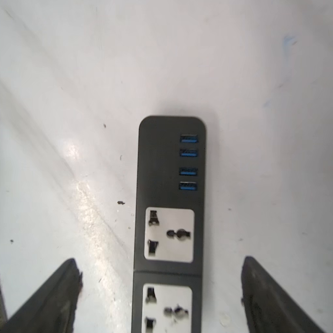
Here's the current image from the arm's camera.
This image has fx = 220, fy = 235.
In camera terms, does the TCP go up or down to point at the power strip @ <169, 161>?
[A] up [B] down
[A]
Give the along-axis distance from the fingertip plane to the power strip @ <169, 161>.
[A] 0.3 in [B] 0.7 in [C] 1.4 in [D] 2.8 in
[D]
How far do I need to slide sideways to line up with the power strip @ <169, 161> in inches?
0.2 in right
